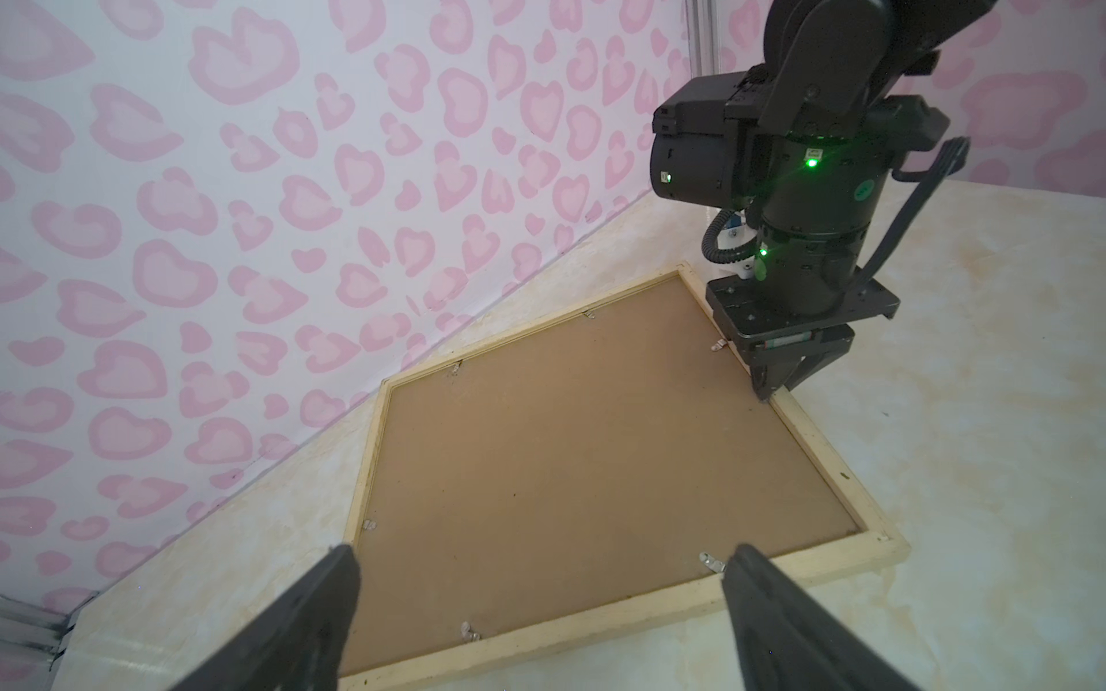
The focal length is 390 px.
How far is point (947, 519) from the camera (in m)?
0.248
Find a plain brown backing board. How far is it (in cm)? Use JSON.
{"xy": [581, 459], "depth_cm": 36.7}
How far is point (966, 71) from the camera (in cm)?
43.1
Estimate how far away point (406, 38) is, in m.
0.453
